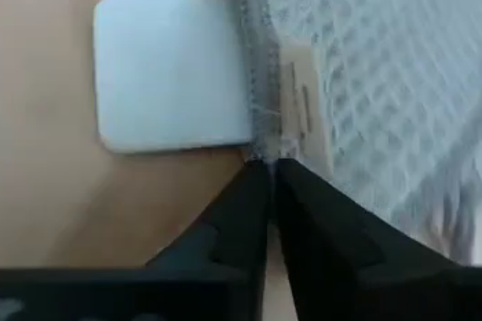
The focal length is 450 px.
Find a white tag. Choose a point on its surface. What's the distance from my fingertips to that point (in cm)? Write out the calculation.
Where the fingertips would meet: pixel (268, 180), depth ≈ 11.0 cm
White tag: pixel (303, 130), depth ≈ 11.4 cm
Forward = object depth - fingertip depth = 11.4 - 11.0 = 0.4 cm
Right of the fingertips ≈ 0.9 cm
Down from the fingertips ≈ -1.2 cm
Total distance = √(forward² + right² + down²) = √(0.4² + 0.9² + (-1.2)²) = 1.6 cm
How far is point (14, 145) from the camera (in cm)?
8.8
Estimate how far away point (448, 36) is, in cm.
15.9
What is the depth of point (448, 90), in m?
0.152
